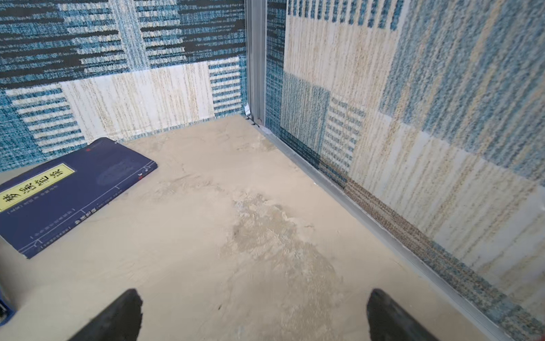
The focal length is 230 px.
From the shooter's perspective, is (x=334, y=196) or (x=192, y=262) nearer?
(x=192, y=262)

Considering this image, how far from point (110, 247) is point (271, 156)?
260 millimetres

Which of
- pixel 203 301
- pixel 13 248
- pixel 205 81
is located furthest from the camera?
pixel 205 81

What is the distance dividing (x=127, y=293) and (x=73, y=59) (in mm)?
433

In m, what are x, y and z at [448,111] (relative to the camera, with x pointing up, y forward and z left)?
(0.055, 0.248, -0.175)

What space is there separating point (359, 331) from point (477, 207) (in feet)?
0.556

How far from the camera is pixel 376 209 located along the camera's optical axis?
0.357 meters

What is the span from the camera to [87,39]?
0.351 m

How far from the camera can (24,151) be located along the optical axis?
36.5cm

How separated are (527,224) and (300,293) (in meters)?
0.209

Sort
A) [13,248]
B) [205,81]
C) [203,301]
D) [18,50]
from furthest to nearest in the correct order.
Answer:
[205,81] → [18,50] → [13,248] → [203,301]

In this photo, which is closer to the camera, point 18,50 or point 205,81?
point 18,50

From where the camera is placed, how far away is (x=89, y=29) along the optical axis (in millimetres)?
347

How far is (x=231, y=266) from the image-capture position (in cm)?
23.8

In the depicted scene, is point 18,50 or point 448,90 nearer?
point 448,90

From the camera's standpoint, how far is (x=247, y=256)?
0.248 metres

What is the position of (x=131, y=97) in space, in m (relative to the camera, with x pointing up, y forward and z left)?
(0.130, 0.421, 0.270)

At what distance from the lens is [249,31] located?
1.560ft

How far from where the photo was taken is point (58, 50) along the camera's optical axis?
338 mm

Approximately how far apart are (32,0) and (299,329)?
20.16 inches

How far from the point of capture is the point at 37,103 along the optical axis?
1.145 feet

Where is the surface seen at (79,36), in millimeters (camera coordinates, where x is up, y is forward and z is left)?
(198, 344, 304)

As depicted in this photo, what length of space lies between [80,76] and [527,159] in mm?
574
